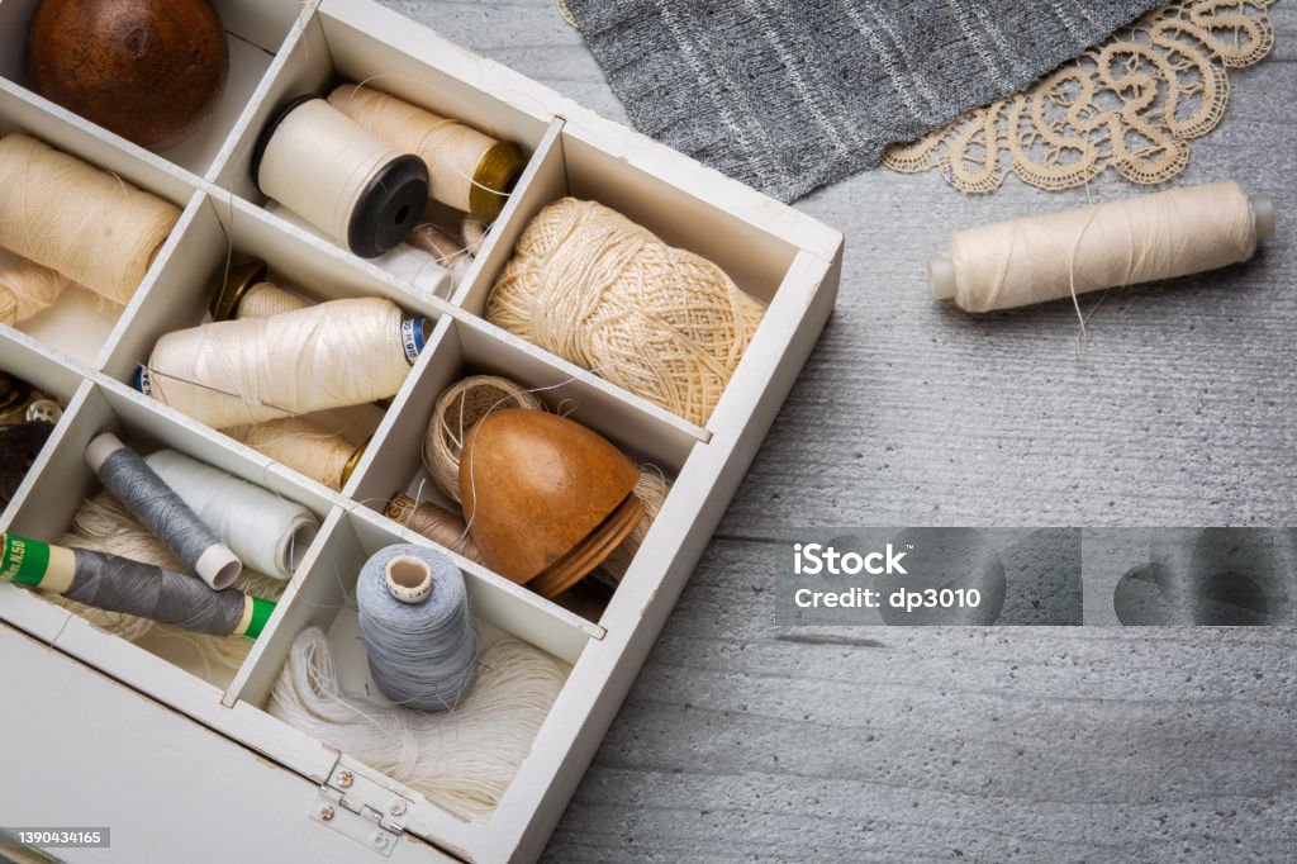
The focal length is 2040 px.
**Question:** Ignore everything else; how wide is the wooden egg-shaped knob near (545, 497) (cm)? Roughly is fine.
**Answer:** 4

**Question:** what's the real distance the black spool end near (389, 207) to the wooden egg-shaped knob near (545, 497)
(Unit: cm) Roughly is fine.
**Answer:** 8

**Question:** Let me know whether the spool of cream thread near (1101, 248) exceeds 0.89 centimeters in width.
**Answer:** Yes.

**Question:** In three-dimensional space, how far apart are the ball of cream yarn near (627, 305) and the gold metal bobbin near (494, 180) (cm)? Roughly is fine.
**Answer:** 4

**Question:** How long is the spool of cream thread near (1101, 248) (cm)? Roughly is fine.
**Answer:** 8

